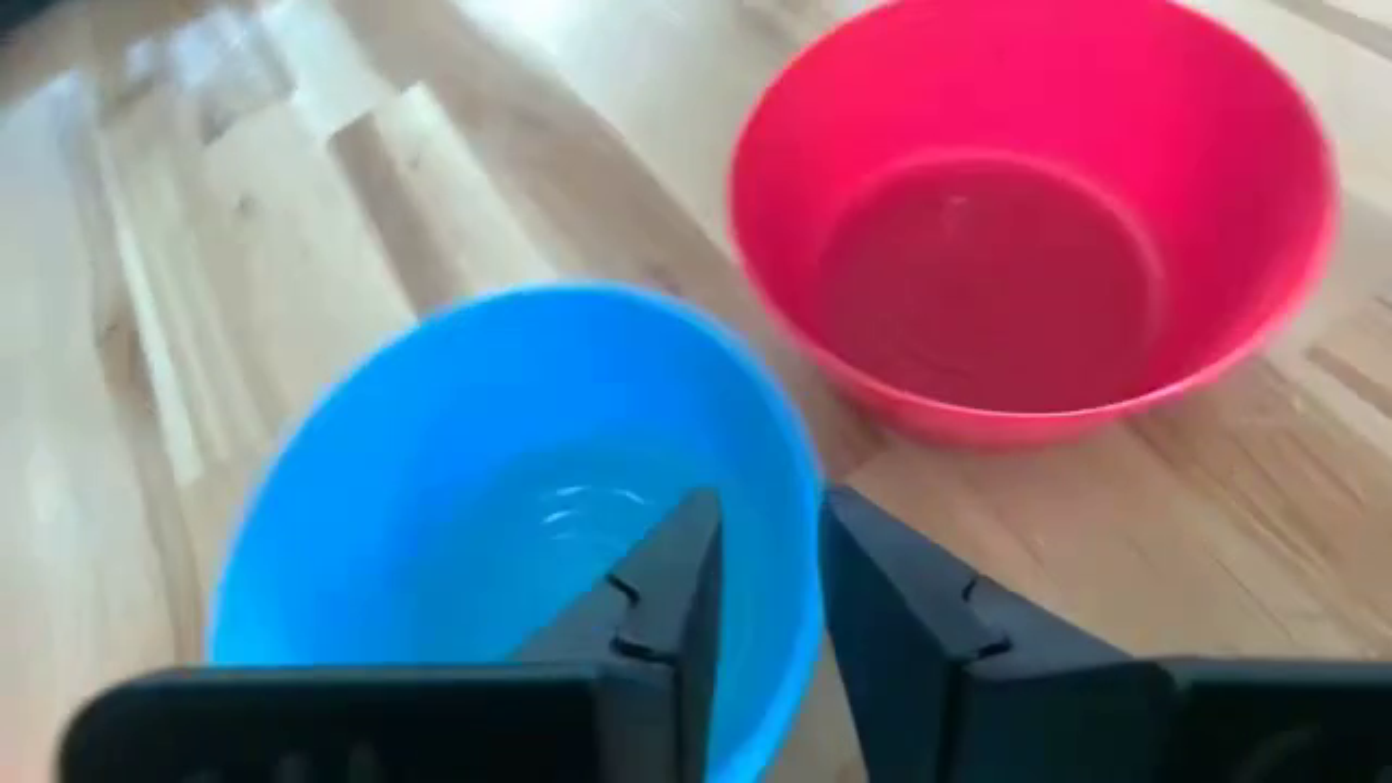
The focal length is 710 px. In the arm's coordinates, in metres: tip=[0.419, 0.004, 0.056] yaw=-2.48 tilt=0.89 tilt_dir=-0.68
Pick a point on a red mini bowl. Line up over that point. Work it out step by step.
Red mini bowl: at (1032, 183)
Where the gripper would land: (827, 597)
Offset right in the image ≈ 0.066 m
Offset up in the image ≈ 0.109 m
Image right, in the arm's axes = (cos(yaw), sin(yaw)) = (cos(-2.48), sin(-2.48)) = (-0.789, -0.614)
Image up, in the arm's axes = (-sin(yaw), cos(yaw)) = (0.614, -0.789)
Move = offset right * image right + offset up * image up = 0.066 * (-0.789, -0.614) + 0.109 * (0.614, -0.789) = (0.015, -0.127) m
Goal = tip + move = (0.419, 0.004) + (0.015, -0.127) = (0.434, -0.123) m
Length of the move = sqrt(0.015^2 + (-0.127)^2) = 0.128 m
Lined up before moving (within 0.02 m)? 0.128 >= 0.02, so no
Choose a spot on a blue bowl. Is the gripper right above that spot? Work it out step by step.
Blue bowl: at (501, 453)
Where the gripper would land: (827, 597)
Offset right in the image ≈ -0.079 m
Offset up in the image ≈ 0.037 m
Image right, in the arm's axes = (cos(yaw), sin(yaw)) = (cos(-2.48), sin(-2.48)) = (-0.789, -0.614)
Image up, in the arm's axes = (-sin(yaw), cos(yaw)) = (0.614, -0.789)
Move = offset right * image right + offset up * image up = -0.079 * (-0.789, -0.614) + 0.037 * (0.614, -0.789) = (0.085, 0.019) m
Goal = tip + move = (0.419, 0.004) + (0.085, 0.019) = (0.504, 0.023) m
Length of the move = sqrt(0.085^2 + 0.019^2) = 0.087 m
Lined up (within 0.02 m)? 0.087 >= 0.02, so no
